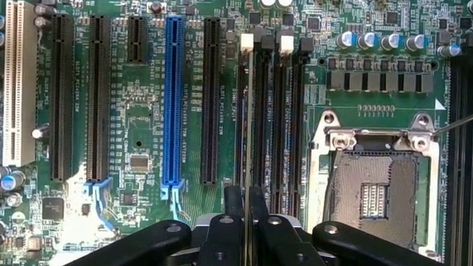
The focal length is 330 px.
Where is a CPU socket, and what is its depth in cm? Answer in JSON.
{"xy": [376, 185], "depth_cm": 18.6}
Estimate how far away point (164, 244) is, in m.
0.093
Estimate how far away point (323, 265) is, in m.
0.080
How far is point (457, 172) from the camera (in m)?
0.185
